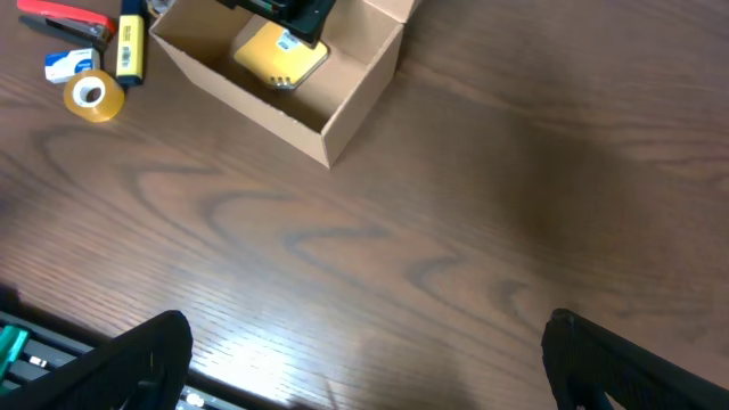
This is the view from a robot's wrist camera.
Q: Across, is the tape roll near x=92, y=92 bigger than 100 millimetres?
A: No.
